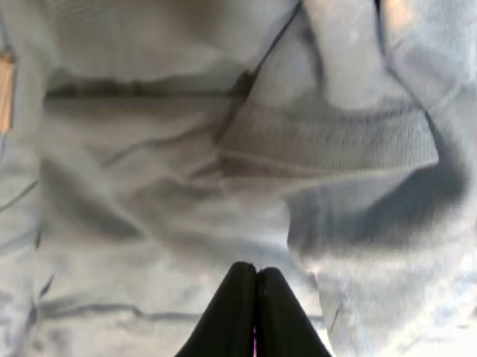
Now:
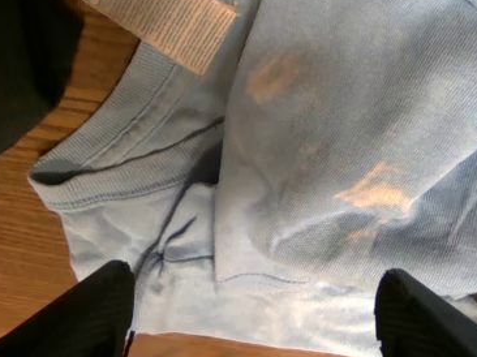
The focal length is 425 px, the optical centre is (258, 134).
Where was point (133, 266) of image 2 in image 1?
[22, 323]
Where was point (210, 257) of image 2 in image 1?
[91, 307]
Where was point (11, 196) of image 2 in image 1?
out of view
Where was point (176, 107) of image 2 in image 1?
out of view
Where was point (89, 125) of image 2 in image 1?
out of view
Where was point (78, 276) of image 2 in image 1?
out of view
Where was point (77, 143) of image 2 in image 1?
out of view
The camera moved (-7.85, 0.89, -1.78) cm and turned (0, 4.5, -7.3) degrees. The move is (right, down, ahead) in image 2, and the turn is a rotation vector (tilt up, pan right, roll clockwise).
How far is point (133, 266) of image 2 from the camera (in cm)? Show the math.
In image 1: (22, 323)
Lens distortion: small
Without the rotation = (22, 323) rotated by (0, -4.5, 7.3) degrees = (-47, 297)
Parallax in x = -47 - 133 = -180 px
Pixels from centre = -47 - 258 = -305 px
Depth = (focal length * move right - pixels from centre * move ahead) / parallax = (425 * (-7.85) - (-305) * (-1.78)) / (-180) = (-3336.25 - 542.9) / (-180) = -3879.15 / (-180) = 21.6 cm
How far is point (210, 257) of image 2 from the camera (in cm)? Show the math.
In image 1: (91, 307)
Lens distortion: small
Without the rotation = (91, 307) rotated by (0, -4.5, 7.3) degrees = (29, 288)
Parallax in x = 29 - 210 = -181 px
Pixels from centre = 29 - 258 = -229 px
Depth = (focal length * move right - pixels from centre * move ahead) / parallax = (425 * (-7.85) - (-229) * (-1.78)) / (-181) = (-3336.25 - 407.62) / (-181) = -3743.87 / (-181) = 20.7 cm
